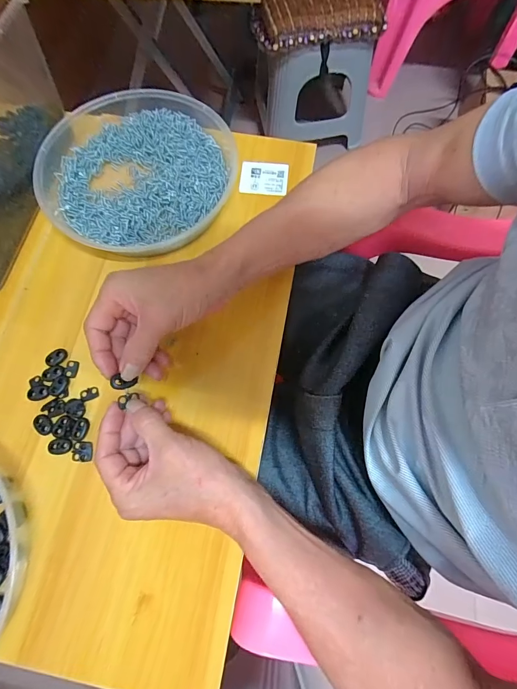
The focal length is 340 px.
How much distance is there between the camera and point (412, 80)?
1.18 meters

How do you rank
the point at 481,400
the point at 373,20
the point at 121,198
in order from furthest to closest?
the point at 373,20 > the point at 121,198 > the point at 481,400

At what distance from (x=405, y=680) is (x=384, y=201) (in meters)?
0.39

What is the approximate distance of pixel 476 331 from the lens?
0.27 meters

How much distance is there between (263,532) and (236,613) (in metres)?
0.11

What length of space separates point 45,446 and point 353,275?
1.291 feet

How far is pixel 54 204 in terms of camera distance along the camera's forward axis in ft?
1.29

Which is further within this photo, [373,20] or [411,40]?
[411,40]

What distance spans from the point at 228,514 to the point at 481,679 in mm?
205

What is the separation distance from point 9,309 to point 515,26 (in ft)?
4.35

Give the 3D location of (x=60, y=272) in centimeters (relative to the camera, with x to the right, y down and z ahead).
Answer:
(-21.4, -7.8, 37.0)

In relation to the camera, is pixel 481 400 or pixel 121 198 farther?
pixel 121 198

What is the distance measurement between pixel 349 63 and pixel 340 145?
0.22m

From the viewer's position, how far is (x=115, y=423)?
0.28 m

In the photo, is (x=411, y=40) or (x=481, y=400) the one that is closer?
(x=481, y=400)

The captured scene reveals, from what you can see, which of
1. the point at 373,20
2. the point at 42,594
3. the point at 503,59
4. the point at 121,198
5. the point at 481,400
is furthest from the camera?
the point at 503,59

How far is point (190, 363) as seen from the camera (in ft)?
1.18

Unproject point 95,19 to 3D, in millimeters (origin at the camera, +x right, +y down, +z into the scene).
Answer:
(-349, -695, 734)

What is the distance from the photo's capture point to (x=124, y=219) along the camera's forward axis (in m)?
0.40

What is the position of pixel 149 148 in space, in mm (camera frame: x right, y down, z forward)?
(-139, -249, 437)

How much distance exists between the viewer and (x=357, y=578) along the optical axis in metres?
0.27

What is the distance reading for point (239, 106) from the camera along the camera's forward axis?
121.9 cm

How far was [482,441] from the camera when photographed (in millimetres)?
244
